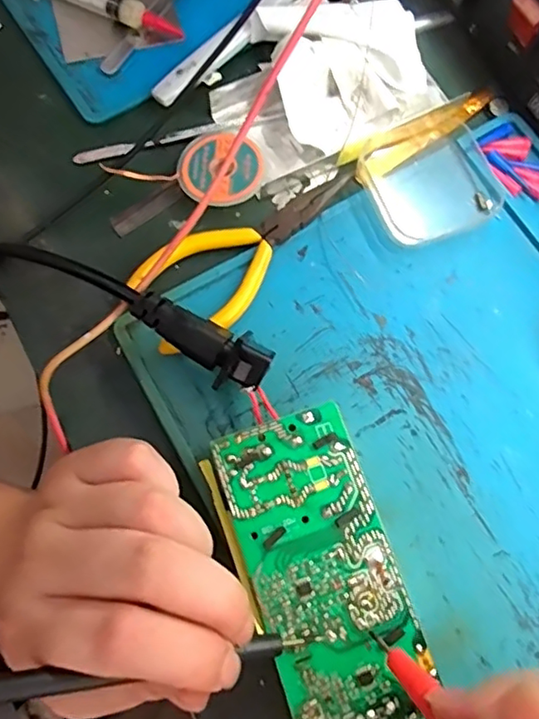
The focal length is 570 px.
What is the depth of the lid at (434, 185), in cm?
29.9
